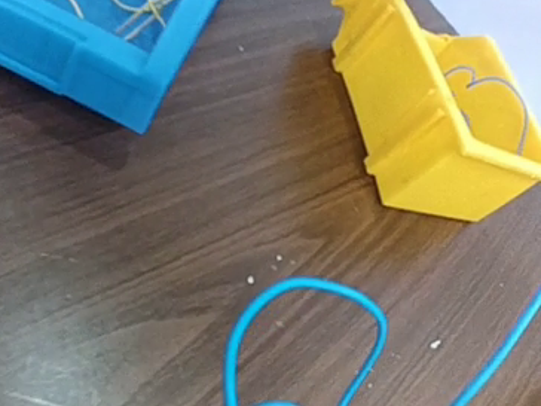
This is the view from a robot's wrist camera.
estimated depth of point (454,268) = 321 mm.
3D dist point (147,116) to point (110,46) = 35 mm.
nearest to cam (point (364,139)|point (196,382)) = Point (196,382).
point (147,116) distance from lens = 208 mm.
